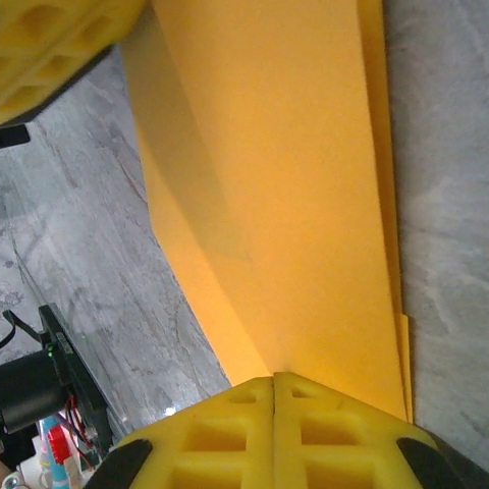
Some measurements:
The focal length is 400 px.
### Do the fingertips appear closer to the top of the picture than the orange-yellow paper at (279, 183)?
No.

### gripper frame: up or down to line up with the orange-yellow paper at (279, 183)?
Up.

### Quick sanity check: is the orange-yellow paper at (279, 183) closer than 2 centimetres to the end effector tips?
No.

